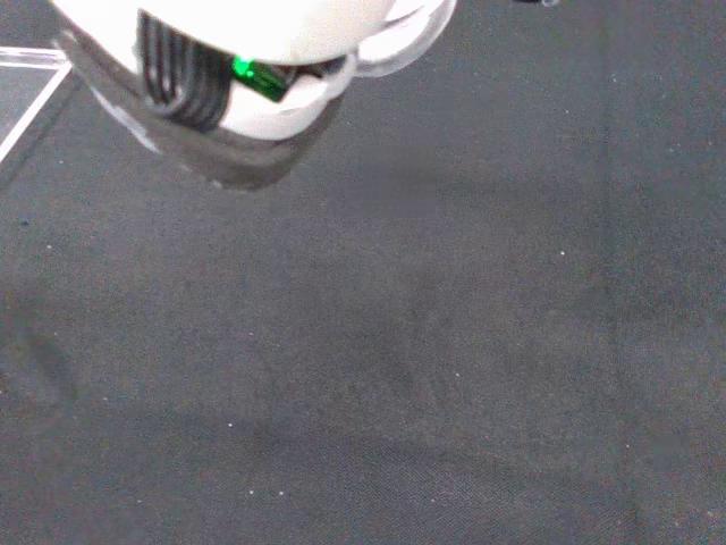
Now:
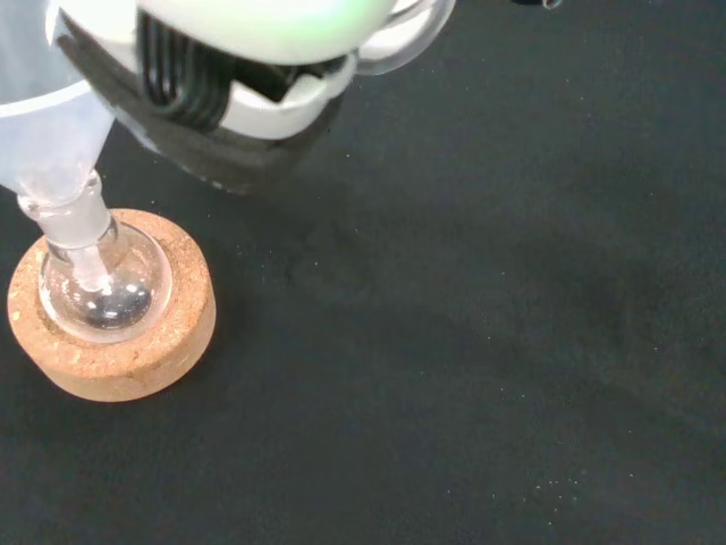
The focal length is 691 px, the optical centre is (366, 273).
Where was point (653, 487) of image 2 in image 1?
out of view
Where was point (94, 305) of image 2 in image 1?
out of view
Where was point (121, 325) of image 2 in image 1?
out of view
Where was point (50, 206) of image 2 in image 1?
out of view
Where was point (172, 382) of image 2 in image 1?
out of view
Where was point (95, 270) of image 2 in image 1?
out of view
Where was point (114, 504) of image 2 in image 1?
out of view
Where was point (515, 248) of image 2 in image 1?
[262, 303]
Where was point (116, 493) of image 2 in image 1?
out of view
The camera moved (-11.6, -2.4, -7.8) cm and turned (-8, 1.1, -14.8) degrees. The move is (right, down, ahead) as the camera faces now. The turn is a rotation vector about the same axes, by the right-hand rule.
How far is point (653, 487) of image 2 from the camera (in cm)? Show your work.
Match in image 1: out of view, so can't triangulate
Depth by eye ≈ 29.1 cm
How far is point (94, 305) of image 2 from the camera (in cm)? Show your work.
Match in image 1: out of view, so can't triangulate
Depth by eye ≈ 27.0 cm
